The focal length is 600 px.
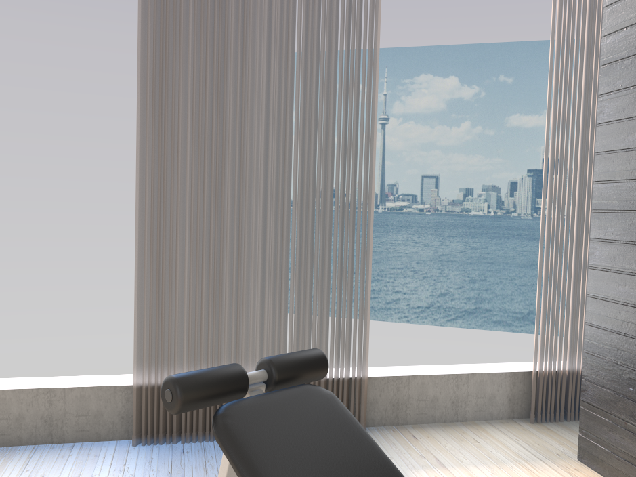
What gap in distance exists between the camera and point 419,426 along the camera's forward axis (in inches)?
122

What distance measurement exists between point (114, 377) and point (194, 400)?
6.04 ft

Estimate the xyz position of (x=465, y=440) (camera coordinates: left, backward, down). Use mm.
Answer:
(-721, -2918, 987)

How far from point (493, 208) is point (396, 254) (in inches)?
219

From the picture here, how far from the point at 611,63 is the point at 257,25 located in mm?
1560

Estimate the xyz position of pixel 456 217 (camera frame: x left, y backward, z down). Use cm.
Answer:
(-726, -3137, -108)

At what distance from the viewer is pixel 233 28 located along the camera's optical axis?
2731 mm

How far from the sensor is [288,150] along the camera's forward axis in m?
2.83

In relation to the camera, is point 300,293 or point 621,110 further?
point 300,293

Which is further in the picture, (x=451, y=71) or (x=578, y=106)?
(x=451, y=71)

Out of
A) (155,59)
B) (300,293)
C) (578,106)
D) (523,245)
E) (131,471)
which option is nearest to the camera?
(131,471)

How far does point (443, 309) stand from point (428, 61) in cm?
1309

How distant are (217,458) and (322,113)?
5.39 ft

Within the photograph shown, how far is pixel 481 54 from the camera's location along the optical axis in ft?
101

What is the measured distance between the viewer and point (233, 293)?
9.18ft

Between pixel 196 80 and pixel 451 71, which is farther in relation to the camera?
pixel 451 71

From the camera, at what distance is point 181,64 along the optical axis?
106 inches

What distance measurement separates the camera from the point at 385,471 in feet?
4.17

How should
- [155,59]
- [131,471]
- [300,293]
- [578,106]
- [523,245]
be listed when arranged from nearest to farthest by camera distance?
[131,471]
[155,59]
[300,293]
[578,106]
[523,245]

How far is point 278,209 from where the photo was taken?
2.82 m

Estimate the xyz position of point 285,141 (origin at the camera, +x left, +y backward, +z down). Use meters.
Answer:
(0.15, -2.82, -0.45)

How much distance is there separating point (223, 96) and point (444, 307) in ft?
98.9

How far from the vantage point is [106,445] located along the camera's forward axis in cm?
274
